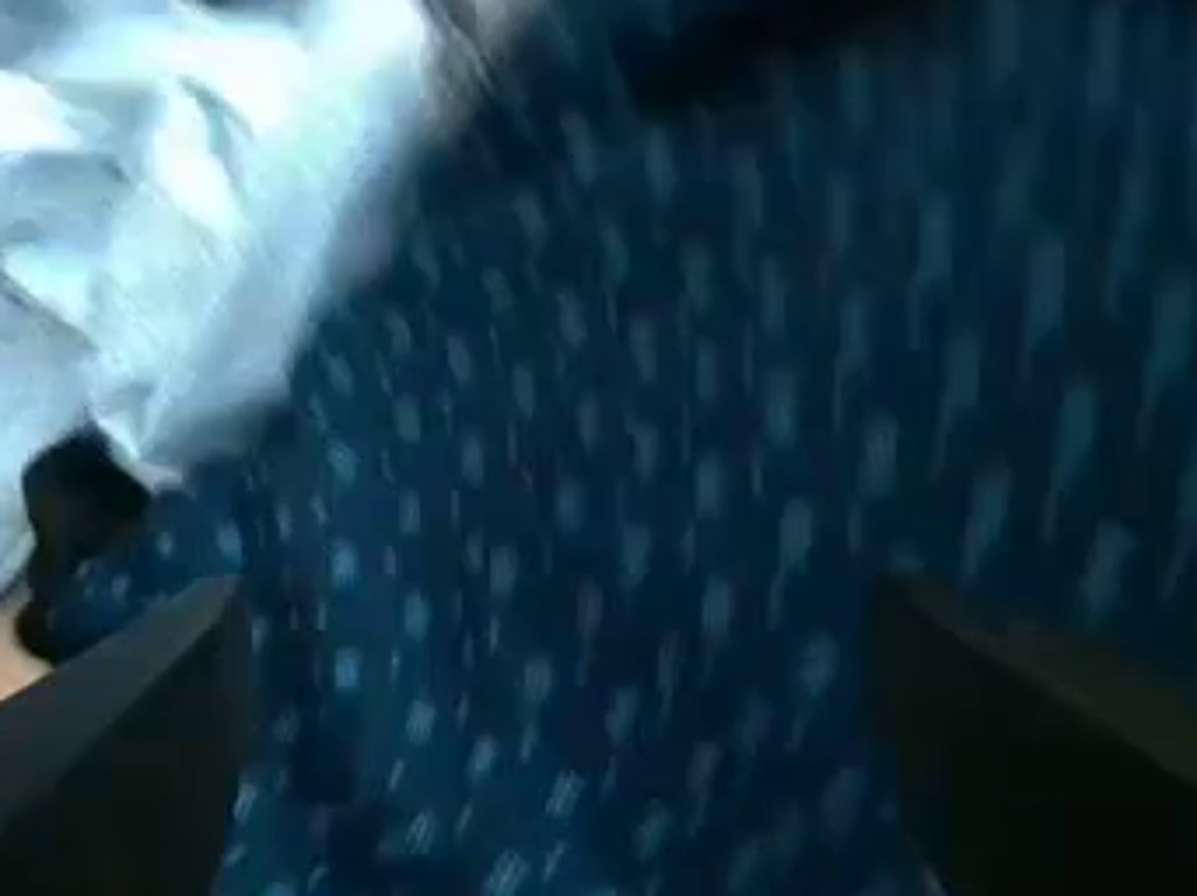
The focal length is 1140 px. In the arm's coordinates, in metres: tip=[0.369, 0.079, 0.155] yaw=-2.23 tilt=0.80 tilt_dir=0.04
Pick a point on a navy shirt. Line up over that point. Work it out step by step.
Navy shirt: at (1009, 313)
Going straight down, the gripper lands at: (832, 640)
Error right in the picture: about 0.032 m
Error up in the picture: about 0.047 m
Picture right, in the arm's axes = (cos(yaw), sin(yaw)) = (cos(-2.23), sin(-2.23)) = (-0.612, -0.790)
Picture up, in the arm's axes = (-sin(yaw), cos(yaw)) = (0.790, -0.612)
Move = error right * picture right + error up * picture up = 0.032 * (-0.612, -0.790) + 0.047 * (0.790, -0.612) = (0.018, -0.054) m
Target = tip + move = (0.369, 0.079) + (0.018, -0.054) = (0.387, 0.025) m
Distance to move = sqrt(0.018^2 + (-0.054)^2) = 0.057 m
Lined up already (within 0.02 m)? 0.057 >= 0.02, so no
